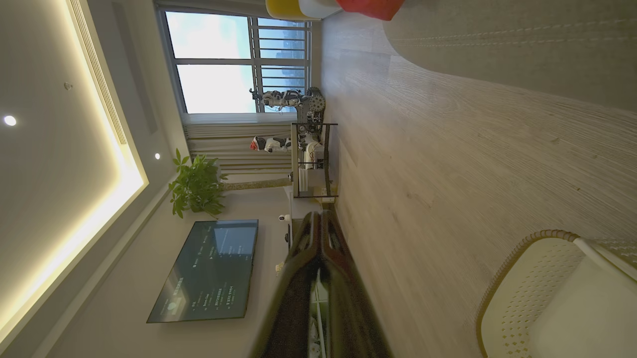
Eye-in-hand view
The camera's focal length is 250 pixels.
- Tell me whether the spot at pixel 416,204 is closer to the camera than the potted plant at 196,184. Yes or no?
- yes
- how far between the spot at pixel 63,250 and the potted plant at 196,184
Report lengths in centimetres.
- approx 148.0 cm
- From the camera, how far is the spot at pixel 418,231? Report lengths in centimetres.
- 97.8 cm or so.
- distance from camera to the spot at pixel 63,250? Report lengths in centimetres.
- Around 236.2 cm.
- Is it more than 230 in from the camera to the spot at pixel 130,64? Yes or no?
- no
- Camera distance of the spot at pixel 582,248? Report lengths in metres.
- Roughly 0.287 m.
